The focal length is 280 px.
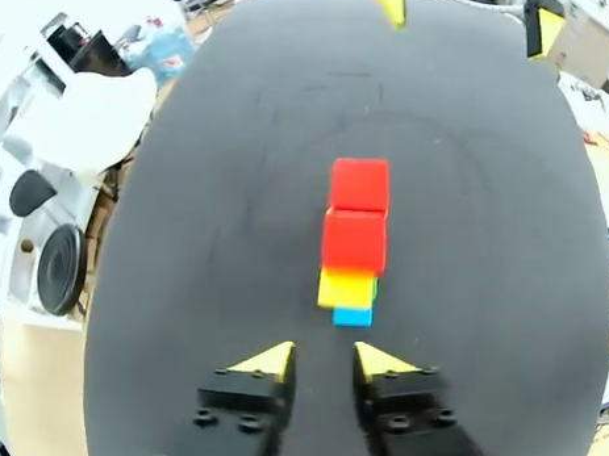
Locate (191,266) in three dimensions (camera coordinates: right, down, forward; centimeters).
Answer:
(-12.2, 4.0, 27.8)

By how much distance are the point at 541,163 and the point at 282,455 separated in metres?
0.45

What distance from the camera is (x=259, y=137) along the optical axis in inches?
12.60

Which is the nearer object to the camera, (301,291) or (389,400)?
(389,400)

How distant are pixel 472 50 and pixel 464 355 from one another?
0.46 meters

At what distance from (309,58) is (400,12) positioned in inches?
11.21

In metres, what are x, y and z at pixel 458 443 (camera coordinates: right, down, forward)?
(0.040, 0.057, 0.048)

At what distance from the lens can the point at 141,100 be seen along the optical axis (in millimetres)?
996

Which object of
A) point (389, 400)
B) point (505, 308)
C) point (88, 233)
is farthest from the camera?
point (88, 233)

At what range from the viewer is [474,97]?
0.977ft

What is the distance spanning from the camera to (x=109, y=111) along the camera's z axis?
0.97 m

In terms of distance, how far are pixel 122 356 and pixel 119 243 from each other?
14.4 cm

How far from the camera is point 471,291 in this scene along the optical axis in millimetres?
223

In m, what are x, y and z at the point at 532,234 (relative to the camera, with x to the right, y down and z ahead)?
(0.247, 0.004, 0.227)

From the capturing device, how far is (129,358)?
253 millimetres

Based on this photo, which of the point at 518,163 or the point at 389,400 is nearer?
the point at 389,400

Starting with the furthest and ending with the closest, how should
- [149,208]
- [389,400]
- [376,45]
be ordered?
[376,45], [149,208], [389,400]

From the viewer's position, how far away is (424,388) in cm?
6.9

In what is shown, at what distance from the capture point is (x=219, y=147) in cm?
32.6

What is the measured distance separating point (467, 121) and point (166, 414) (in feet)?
1.63

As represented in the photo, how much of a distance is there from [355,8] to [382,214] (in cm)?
50.7

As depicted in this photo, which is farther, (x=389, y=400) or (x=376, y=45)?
(x=376, y=45)

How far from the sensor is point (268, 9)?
45.4cm
